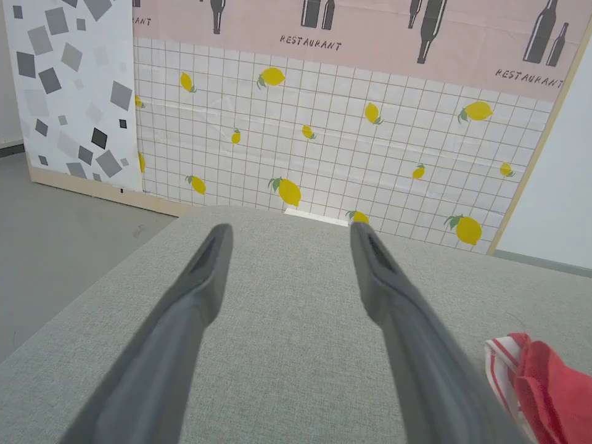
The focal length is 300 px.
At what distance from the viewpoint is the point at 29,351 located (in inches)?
9.56

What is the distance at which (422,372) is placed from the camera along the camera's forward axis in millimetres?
64

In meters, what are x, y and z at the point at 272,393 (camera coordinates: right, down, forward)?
(-0.019, 0.136, 0.241)

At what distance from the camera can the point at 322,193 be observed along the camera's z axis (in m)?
1.015

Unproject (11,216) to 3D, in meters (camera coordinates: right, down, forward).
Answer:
(-1.062, -0.018, 1.029)

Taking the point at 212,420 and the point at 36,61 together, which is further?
the point at 36,61

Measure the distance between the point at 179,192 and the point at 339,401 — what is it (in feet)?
3.378

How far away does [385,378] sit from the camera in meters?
0.263

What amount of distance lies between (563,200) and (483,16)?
705mm

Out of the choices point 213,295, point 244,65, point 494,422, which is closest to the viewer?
point 494,422

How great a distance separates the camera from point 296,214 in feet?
3.404

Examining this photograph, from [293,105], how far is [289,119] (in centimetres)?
4.2

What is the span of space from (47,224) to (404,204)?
4.137ft

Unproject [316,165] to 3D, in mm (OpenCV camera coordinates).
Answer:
(64, -186, 976)

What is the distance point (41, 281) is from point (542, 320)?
1102 mm

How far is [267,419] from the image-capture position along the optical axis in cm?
22.3

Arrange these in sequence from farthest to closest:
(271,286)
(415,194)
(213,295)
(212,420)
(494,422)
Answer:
(415,194), (271,286), (212,420), (213,295), (494,422)

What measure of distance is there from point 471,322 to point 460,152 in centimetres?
69.8

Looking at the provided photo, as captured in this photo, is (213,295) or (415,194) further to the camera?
(415,194)

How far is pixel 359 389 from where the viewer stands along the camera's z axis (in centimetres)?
25.2

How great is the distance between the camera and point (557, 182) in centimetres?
103.7

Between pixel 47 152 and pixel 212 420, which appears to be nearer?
pixel 212 420

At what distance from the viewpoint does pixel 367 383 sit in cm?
25.7
